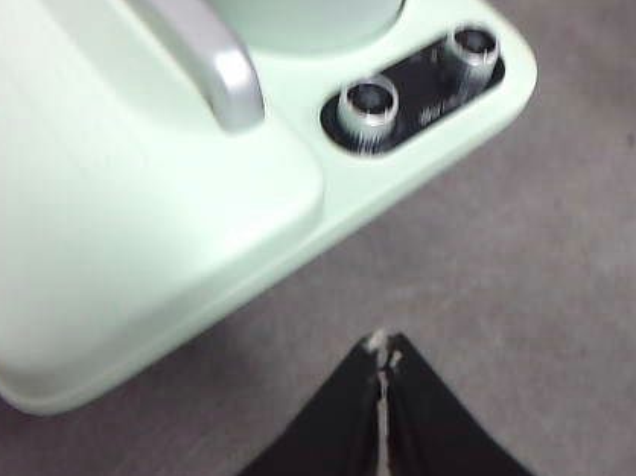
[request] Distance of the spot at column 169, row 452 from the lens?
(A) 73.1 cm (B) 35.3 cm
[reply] B
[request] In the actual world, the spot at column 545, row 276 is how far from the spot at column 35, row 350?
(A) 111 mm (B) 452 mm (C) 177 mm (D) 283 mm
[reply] D
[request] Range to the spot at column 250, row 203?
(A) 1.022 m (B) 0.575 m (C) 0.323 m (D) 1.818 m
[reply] C
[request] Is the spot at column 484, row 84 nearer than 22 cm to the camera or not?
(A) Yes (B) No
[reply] B
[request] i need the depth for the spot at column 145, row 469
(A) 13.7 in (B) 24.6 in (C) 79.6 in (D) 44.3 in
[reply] A
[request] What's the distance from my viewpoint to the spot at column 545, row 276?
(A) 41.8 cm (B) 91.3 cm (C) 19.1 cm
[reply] A
